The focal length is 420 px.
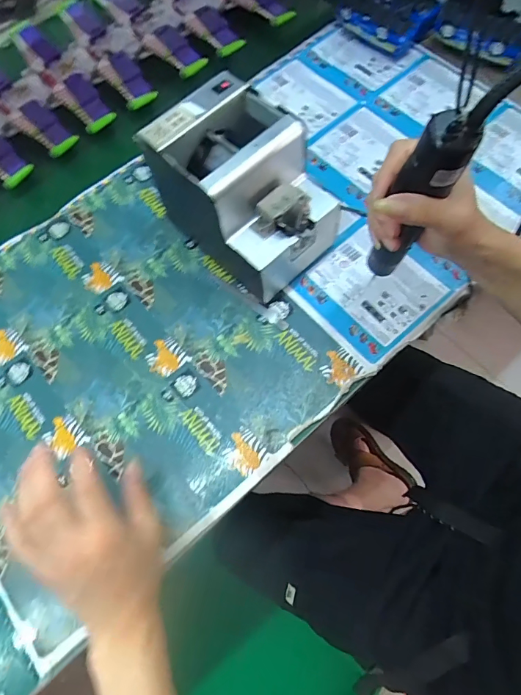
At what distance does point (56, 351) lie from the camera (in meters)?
0.505

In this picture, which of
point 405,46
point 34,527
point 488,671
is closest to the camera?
point 34,527

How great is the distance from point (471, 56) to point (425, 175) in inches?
19.99

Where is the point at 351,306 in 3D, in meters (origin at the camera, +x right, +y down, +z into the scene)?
(0.108, -0.048, 0.496)

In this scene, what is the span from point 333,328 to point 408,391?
0.206 metres

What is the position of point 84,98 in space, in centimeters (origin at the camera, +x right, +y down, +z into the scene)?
(-27.3, -38.6, 65.0)

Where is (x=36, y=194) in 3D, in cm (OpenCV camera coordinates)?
(-34.5, -23.5, 64.5)

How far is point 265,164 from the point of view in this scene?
16.50 inches

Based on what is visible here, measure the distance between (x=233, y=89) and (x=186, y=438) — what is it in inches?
14.70

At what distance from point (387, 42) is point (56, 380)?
0.651 m

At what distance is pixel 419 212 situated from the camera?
310mm

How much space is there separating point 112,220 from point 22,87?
0.313 m

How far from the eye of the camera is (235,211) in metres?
0.447

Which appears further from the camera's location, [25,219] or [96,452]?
[25,219]

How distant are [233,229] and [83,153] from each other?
1.202ft

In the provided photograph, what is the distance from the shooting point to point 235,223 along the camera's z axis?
0.449 m

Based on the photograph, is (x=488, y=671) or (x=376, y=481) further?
(x=376, y=481)

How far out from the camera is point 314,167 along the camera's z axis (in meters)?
0.576

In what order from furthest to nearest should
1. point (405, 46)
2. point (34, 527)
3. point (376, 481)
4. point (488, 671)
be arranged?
point (376, 481), point (405, 46), point (488, 671), point (34, 527)

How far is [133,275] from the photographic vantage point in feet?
1.762

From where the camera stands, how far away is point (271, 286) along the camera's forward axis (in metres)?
0.508

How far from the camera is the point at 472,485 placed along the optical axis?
526 millimetres
